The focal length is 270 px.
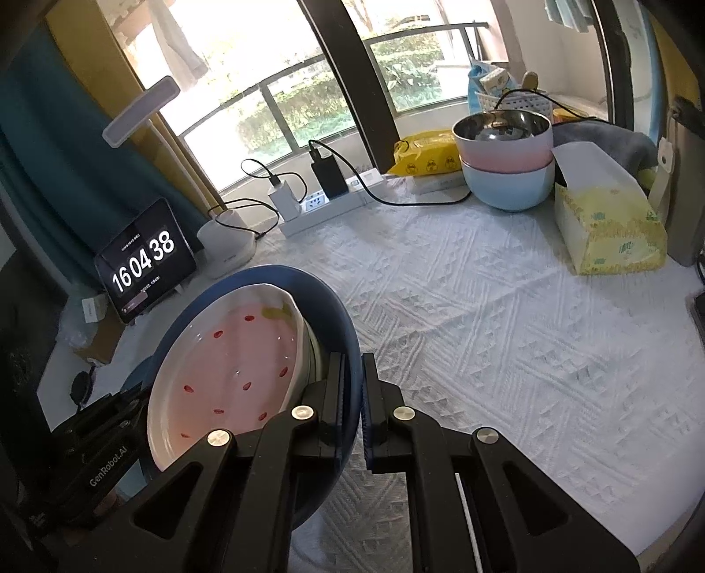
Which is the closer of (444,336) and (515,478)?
(515,478)

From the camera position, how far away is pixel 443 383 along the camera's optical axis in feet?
0.619

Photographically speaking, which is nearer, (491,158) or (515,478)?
(515,478)

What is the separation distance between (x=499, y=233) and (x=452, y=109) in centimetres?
188.9

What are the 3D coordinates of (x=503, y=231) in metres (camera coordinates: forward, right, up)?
(0.263, 0.173, 0.063)

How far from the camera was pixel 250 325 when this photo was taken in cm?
16.4

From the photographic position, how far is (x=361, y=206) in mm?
416

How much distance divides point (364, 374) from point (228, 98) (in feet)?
6.779

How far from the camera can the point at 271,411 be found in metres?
0.134

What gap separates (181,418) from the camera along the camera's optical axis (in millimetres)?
134

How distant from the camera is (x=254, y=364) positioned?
0.157 meters

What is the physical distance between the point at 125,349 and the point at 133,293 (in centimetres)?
12.0

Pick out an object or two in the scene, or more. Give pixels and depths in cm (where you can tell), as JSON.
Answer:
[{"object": "light blue bowl", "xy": [508, 189], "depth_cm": 23.4}, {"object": "dark blue plate", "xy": [317, 287], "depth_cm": 13.8}, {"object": "pink strawberry-pattern plate", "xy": [234, 362], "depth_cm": 16.1}, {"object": "yellow tissue box", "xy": [608, 229]}]

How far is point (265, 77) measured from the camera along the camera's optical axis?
53.72 inches

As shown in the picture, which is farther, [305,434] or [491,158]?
[491,158]

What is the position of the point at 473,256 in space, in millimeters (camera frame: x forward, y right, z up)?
(259, 129, 33)

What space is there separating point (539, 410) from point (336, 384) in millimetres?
154

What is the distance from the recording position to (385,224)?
358 millimetres
